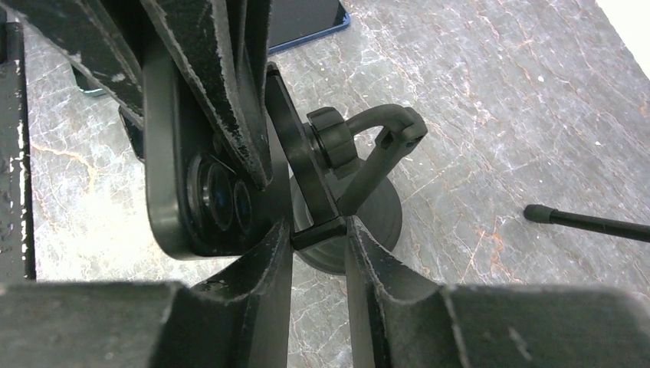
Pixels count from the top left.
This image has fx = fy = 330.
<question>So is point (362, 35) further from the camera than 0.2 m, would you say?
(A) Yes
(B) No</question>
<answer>(A)</answer>
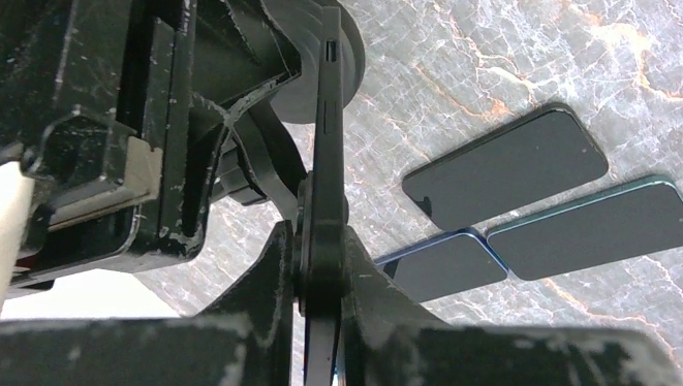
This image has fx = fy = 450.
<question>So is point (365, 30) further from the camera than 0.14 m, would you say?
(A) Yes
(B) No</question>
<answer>(A)</answer>
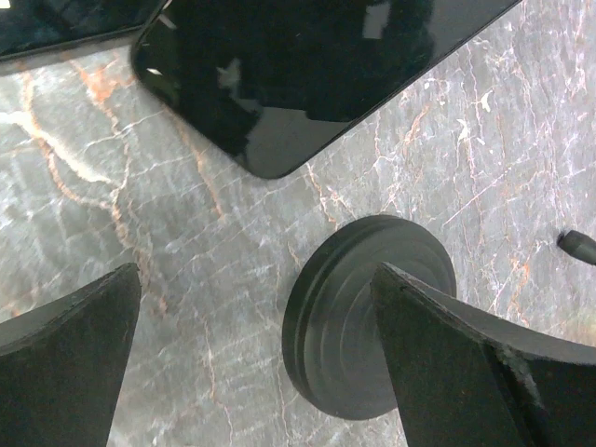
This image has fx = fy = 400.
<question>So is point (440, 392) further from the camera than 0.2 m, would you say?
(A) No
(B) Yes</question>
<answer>(A)</answer>
